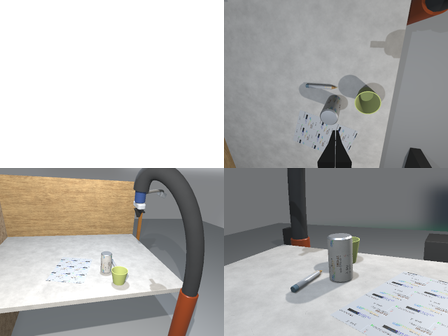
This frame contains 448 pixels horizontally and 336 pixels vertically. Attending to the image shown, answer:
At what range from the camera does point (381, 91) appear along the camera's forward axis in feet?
1.545

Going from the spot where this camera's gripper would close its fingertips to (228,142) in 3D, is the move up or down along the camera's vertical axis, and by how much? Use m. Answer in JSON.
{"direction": "down", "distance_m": 0.311}

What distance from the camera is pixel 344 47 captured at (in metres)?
0.438

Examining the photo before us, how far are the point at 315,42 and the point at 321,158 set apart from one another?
0.427 metres

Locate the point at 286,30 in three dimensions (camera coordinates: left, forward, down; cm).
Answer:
(19.0, 45.2, -20.7)

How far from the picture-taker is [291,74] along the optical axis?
511 millimetres

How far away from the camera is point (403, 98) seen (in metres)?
1.242

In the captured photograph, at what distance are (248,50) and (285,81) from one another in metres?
0.200

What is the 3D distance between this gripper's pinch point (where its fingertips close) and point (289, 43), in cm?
43.9

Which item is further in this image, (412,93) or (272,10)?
(412,93)

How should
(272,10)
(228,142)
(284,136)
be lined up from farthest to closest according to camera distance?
(228,142)
(284,136)
(272,10)

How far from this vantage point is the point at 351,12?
0.397 m

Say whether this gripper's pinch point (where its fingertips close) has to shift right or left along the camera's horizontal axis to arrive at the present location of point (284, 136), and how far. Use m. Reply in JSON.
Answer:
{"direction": "left", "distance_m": 0.279}

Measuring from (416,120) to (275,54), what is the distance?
1.499 meters

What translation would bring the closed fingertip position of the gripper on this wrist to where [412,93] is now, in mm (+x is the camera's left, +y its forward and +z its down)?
(-789, 1072, 38)

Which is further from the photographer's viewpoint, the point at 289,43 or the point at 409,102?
the point at 409,102

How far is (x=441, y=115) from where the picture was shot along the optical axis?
1235 millimetres

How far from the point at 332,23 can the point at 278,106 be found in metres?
0.452

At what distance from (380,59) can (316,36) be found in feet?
0.835

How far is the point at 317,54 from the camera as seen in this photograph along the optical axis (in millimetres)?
464

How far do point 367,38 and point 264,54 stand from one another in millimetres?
431

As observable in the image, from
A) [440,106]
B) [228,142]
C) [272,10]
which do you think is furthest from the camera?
[440,106]

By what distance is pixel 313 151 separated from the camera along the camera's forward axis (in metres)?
0.645

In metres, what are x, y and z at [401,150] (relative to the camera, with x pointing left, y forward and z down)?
(-0.822, 1.458, 0.827)

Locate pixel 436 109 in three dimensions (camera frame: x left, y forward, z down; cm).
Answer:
(-105.4, 122.1, 26.8)

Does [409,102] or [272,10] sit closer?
[272,10]

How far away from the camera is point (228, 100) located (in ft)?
2.042
